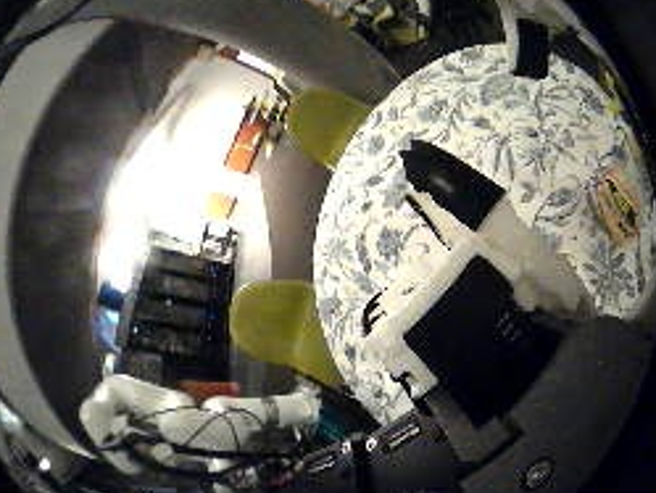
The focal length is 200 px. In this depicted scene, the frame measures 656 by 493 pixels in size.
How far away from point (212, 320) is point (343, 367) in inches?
147.39

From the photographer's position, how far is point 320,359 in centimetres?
94.5

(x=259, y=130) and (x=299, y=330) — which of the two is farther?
(x=259, y=130)

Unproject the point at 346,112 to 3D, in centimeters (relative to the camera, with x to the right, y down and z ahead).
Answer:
(14.3, -88.1, 117.8)

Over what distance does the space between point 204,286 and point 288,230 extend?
2.27 meters

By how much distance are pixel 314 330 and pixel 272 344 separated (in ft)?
0.79

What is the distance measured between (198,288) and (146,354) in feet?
5.38

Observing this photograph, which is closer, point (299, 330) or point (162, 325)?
point (299, 330)

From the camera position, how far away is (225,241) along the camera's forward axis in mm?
4187

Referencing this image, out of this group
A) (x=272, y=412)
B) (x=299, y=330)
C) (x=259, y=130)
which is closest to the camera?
(x=272, y=412)

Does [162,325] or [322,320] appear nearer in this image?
[322,320]

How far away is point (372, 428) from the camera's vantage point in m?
0.37

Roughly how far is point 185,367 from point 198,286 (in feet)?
5.20

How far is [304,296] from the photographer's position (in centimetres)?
107.5

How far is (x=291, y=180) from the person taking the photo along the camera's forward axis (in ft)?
9.73

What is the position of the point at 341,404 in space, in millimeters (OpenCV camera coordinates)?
(49, 434, 463)

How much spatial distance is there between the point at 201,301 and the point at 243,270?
108.0 cm

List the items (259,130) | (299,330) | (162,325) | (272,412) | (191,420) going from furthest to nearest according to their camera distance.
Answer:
(259,130) > (162,325) > (299,330) > (272,412) > (191,420)

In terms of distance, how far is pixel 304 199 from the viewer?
2.52 m

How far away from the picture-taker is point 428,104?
0.43m

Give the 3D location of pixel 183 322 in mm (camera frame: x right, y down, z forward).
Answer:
(-2600, 1404, 2919)

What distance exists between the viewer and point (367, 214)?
515mm

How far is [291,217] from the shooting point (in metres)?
2.64
